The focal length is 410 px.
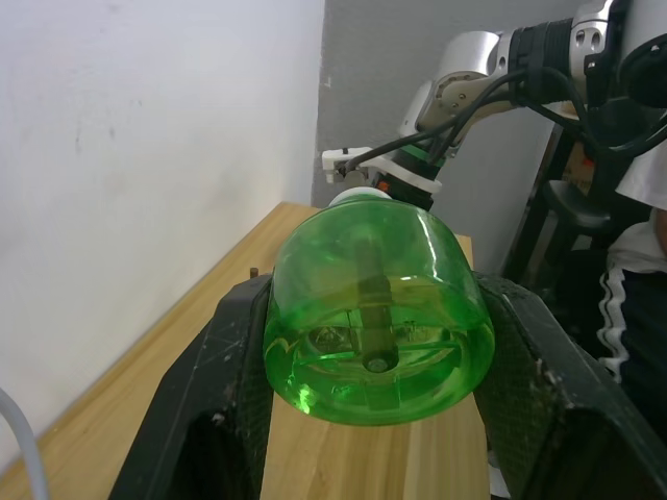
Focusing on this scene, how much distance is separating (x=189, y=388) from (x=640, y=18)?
0.330 m

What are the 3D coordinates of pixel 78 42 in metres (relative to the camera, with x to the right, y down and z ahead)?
(-0.157, -0.128, 0.256)

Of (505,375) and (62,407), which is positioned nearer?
(505,375)

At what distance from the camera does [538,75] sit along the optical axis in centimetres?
28.8

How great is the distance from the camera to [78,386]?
299mm

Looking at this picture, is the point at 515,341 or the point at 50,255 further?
the point at 50,255

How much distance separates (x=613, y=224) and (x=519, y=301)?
984 mm

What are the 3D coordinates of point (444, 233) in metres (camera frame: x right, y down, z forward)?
(0.023, -0.003, 0.085)

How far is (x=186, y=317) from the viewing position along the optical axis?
38.1 centimetres

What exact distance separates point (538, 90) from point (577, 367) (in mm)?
289

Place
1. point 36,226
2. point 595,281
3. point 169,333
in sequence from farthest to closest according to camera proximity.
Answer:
point 595,281 > point 169,333 > point 36,226

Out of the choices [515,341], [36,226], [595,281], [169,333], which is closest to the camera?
[515,341]

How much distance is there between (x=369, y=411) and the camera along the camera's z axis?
8.2 centimetres

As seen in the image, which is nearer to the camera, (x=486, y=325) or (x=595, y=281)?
(x=486, y=325)

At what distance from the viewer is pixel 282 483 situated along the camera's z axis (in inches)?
9.82

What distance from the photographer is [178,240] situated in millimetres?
394

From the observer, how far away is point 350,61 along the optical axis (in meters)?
0.701

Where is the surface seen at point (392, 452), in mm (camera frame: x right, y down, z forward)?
(41, 136, 272)

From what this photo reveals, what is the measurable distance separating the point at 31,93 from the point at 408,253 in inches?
10.18

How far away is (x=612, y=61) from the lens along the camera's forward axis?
269 millimetres

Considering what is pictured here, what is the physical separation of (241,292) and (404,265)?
0.035m

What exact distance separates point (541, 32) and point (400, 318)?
0.302m

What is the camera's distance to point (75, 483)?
240 mm
